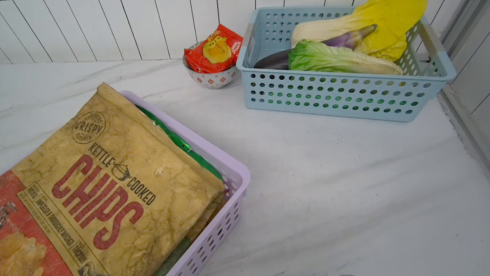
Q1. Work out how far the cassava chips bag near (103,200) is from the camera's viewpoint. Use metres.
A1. about 0.257 metres

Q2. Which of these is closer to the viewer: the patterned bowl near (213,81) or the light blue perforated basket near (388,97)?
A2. the light blue perforated basket

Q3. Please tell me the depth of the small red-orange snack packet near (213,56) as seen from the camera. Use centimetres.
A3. about 44.7 centimetres

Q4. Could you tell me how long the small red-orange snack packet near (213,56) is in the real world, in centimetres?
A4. about 11.4 centimetres

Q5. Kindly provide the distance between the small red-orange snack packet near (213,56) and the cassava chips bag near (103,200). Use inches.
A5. about 12.2 inches

